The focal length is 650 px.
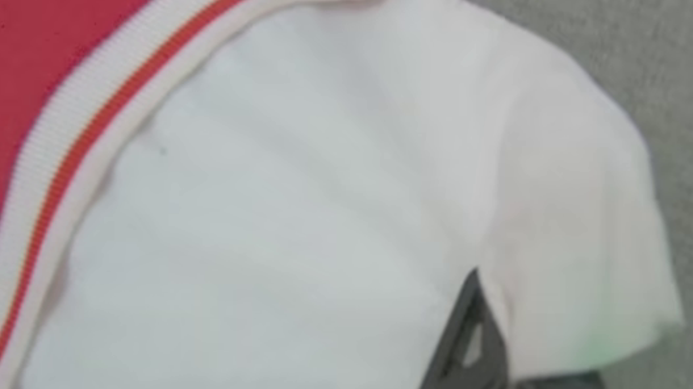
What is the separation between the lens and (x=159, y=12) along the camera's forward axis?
0.630ft

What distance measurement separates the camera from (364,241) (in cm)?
15.7

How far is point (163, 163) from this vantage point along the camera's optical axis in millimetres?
183

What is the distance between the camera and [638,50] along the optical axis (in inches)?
6.78

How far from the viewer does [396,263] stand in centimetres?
15.2

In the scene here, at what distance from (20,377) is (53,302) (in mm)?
22

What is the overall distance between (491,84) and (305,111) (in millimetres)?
48

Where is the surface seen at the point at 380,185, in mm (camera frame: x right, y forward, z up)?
(9, 160, 2)

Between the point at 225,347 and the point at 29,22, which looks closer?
the point at 225,347

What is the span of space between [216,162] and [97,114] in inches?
1.46

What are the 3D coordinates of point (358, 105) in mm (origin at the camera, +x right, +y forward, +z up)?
(4, 170, 23)

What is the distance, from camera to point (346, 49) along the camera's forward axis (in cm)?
17.8

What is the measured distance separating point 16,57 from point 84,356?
0.09 m

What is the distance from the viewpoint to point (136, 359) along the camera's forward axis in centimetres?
17.5

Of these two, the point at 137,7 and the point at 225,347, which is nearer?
the point at 225,347

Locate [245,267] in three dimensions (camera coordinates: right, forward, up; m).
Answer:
(-0.024, 0.168, -0.018)

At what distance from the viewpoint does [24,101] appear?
199mm

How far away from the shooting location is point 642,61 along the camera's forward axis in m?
0.17

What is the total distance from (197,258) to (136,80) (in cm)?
5.2
